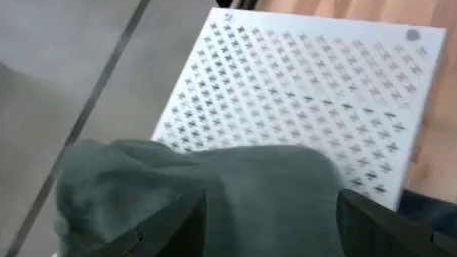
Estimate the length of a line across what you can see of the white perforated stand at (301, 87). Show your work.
Real span ≈ 21.3 cm
Edge pixels: (189, 57), (420, 120)
Apparent span = √((420 − 189)² + (120 − 57)²) = 239 px
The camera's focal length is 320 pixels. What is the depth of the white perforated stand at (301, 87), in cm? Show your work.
Depth = focal length × real span / apparent span = 320 × 21.3 / 239 = 28.5 cm
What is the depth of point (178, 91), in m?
0.313
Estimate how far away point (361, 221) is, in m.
0.088
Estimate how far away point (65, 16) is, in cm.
215.4
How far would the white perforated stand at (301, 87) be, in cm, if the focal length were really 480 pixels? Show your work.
Depth = focal length × real span / apparent span = 480 × 21.3 / 239 = 42.8 cm
